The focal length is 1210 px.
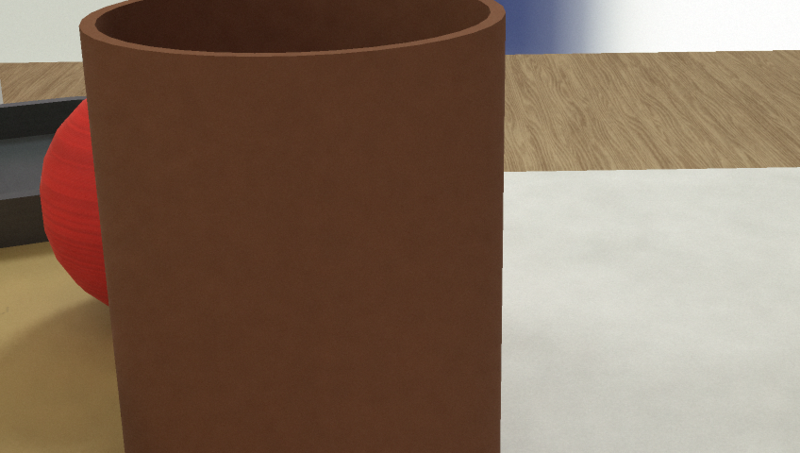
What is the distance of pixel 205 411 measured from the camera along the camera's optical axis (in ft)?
0.770

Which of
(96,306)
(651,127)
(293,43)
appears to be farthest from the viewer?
(651,127)

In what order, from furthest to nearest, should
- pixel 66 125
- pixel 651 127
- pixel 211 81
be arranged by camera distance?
pixel 651 127 → pixel 66 125 → pixel 211 81

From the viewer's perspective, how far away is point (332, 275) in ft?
0.728

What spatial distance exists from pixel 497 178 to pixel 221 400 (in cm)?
7.0

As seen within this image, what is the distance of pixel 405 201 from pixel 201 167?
3.7 centimetres

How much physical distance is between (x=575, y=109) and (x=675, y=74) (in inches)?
26.20

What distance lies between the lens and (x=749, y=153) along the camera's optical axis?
350.6 cm

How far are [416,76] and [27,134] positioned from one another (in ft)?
1.301

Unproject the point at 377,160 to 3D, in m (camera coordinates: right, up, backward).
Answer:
(-0.004, 0.012, -0.217)

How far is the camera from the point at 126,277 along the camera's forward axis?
0.238 m

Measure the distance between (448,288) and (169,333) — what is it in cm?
5.4

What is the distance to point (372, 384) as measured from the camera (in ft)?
0.760

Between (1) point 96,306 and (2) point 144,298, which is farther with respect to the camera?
(1) point 96,306

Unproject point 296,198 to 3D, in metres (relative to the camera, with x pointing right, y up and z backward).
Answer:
(-0.018, 0.005, -0.216)

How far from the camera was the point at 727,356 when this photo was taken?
13.76 inches

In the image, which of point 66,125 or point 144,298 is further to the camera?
point 66,125

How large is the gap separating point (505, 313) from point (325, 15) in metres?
0.131

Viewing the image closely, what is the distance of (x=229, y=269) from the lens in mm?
222

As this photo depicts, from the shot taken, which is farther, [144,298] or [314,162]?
[144,298]

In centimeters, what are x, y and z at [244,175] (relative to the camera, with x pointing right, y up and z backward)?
(-2.8, 0.9, -21.5)

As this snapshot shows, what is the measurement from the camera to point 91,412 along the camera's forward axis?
0.321 meters

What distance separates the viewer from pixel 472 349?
0.807 feet
